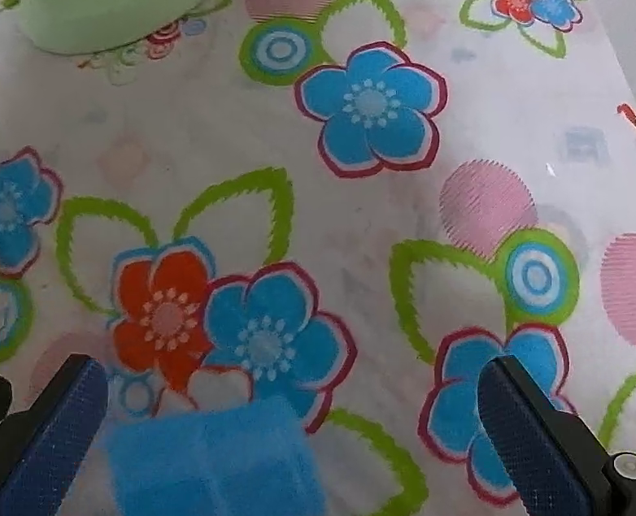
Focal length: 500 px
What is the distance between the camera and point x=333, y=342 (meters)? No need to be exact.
0.23
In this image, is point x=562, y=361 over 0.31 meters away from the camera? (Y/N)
N
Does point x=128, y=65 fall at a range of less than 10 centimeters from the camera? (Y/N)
N
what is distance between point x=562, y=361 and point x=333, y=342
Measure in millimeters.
113
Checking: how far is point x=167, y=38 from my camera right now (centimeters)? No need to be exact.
30
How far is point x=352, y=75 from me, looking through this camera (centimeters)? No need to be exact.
28
